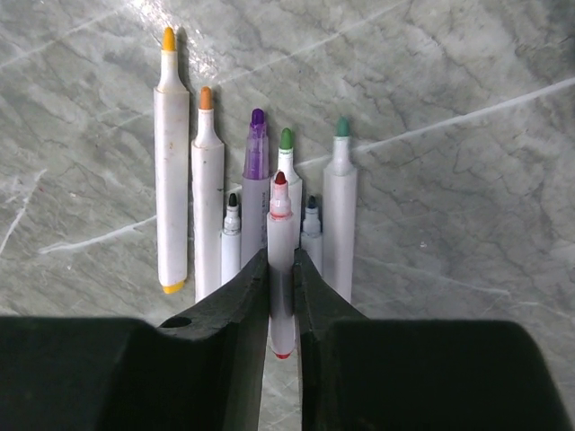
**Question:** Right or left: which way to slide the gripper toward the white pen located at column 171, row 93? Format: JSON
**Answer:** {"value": "left"}

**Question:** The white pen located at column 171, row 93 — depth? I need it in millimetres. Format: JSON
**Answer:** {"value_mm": 126}

